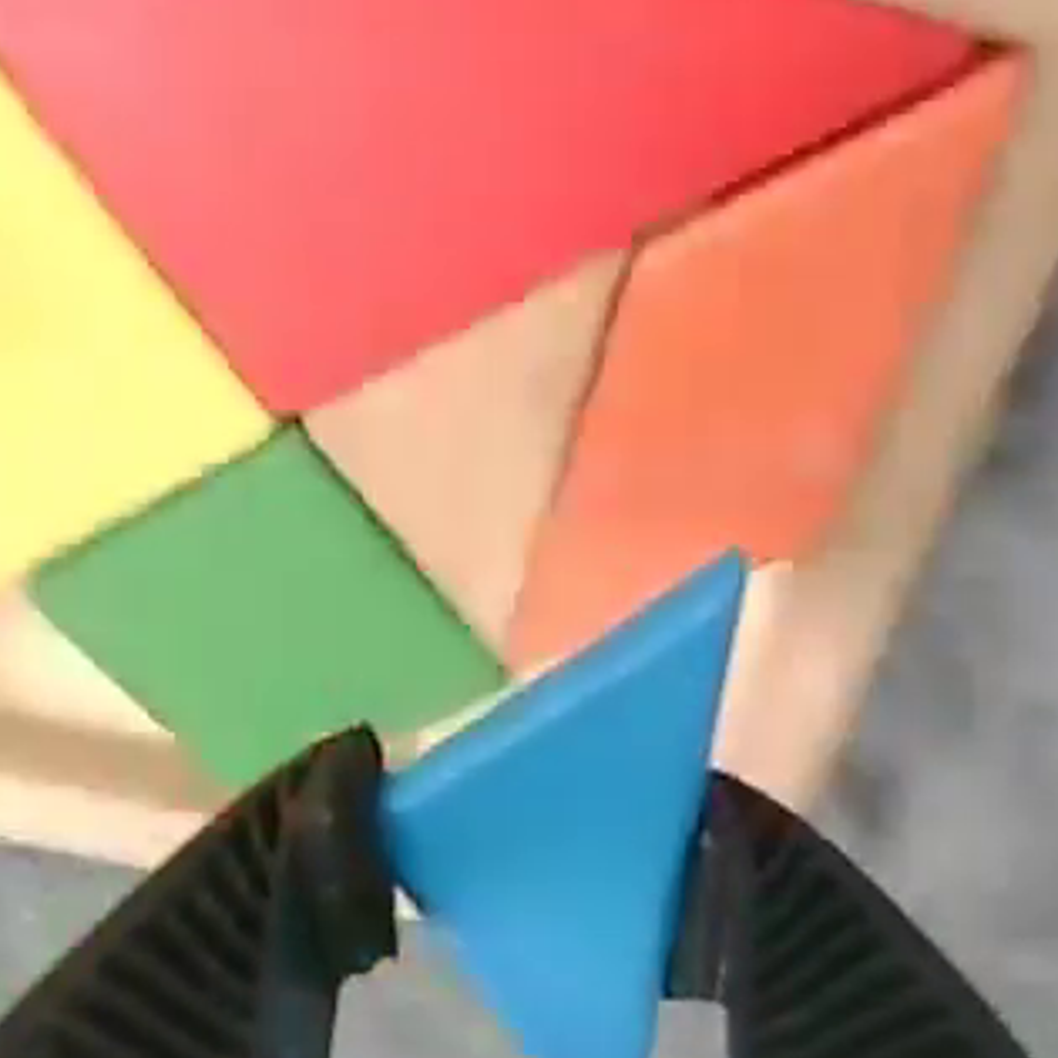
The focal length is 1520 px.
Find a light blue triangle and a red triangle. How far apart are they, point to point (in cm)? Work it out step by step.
Light blue triangle: pixel (545, 824), depth ≈ 12.3 cm
Red triangle: pixel (364, 92), depth ≈ 12.8 cm
Offset across the image ≈ 6.2 cm
Depth offset = 12.8 - 12.3 = 0.5 cm
Straight-line distance = sqrt(offset across the image^2 + depth offset^2) = sqrt(6.2^2 + 0.5^2) = 6.2 cm
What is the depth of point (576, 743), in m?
0.120
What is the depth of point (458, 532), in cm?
15.7
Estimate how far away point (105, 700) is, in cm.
17.5
